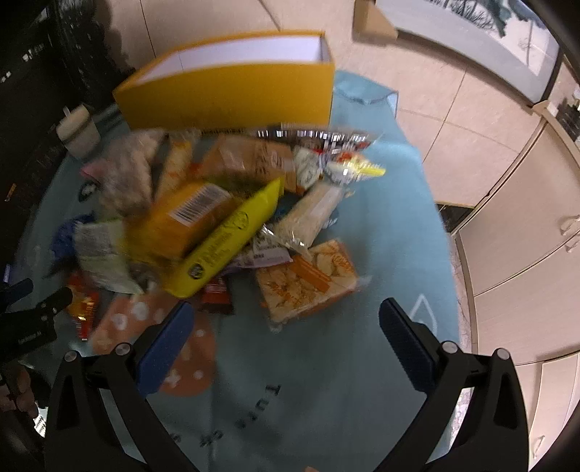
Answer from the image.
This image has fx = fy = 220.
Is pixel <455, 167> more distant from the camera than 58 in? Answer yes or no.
no
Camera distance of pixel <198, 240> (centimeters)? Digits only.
16.4
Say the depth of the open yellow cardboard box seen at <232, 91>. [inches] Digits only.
9.0
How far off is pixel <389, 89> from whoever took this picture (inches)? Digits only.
14.4
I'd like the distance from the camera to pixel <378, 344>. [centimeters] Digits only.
16.9
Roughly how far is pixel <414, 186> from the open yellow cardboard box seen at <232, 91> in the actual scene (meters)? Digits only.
0.260
